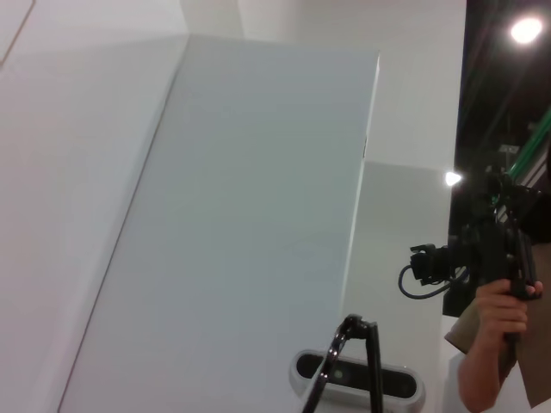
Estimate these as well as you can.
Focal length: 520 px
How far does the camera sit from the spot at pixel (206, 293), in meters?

0.809m

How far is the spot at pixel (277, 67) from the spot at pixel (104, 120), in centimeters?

36.5cm

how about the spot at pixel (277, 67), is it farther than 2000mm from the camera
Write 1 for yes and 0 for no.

0

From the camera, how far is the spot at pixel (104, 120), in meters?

0.764m

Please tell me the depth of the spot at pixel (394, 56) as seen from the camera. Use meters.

2.166m

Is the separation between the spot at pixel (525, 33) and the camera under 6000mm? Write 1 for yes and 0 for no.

1

